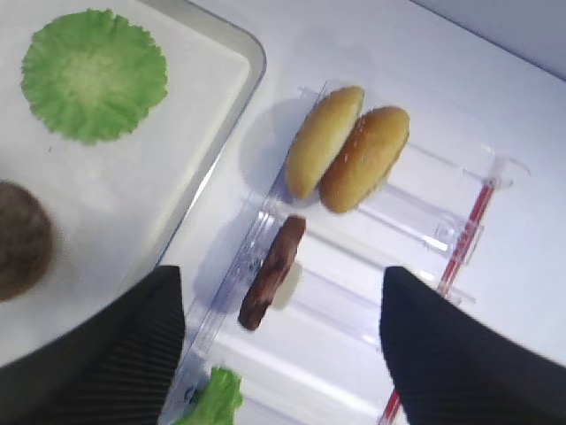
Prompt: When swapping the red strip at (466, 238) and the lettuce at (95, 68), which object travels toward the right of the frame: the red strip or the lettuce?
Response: The lettuce

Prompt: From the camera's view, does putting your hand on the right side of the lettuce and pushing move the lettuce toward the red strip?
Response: No

